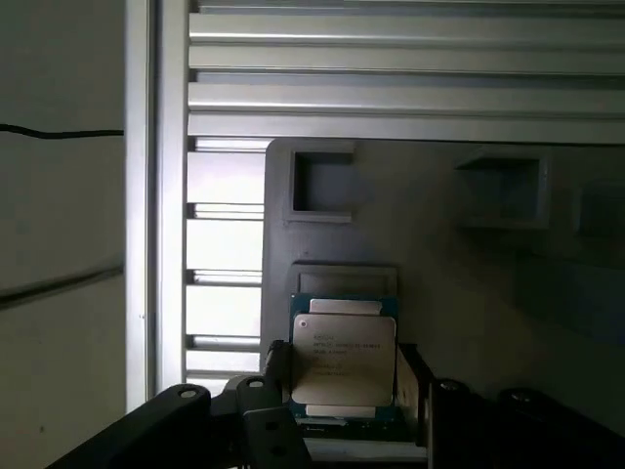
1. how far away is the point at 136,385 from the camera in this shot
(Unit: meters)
0.233 m
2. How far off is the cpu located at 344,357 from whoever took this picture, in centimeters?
15.9 cm
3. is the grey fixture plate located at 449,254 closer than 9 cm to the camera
no
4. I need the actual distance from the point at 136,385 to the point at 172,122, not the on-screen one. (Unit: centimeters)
16.0 cm
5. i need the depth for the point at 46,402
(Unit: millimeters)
1087 mm
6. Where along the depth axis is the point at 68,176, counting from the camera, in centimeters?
104.6 cm
